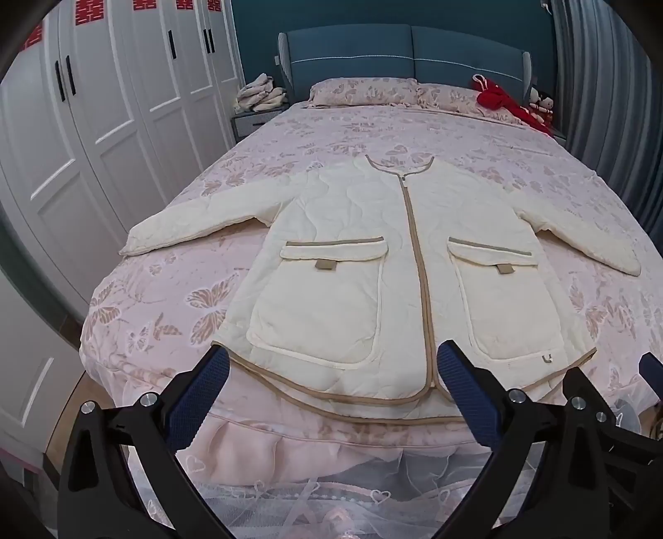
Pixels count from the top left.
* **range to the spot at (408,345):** 22 cm.
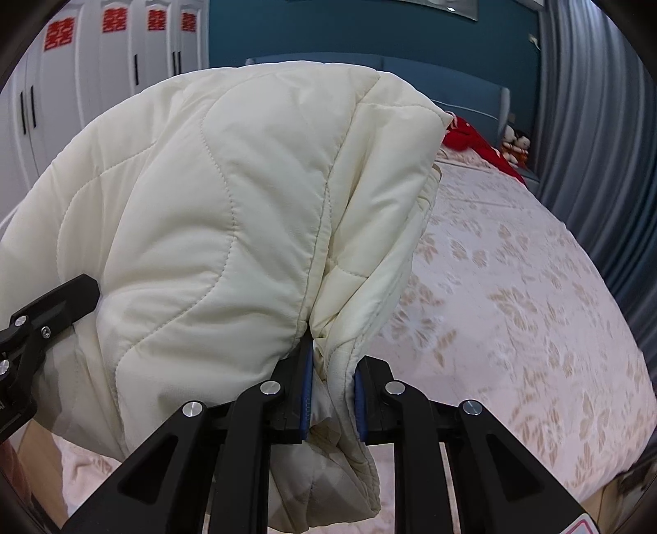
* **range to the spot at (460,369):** 37 cm.
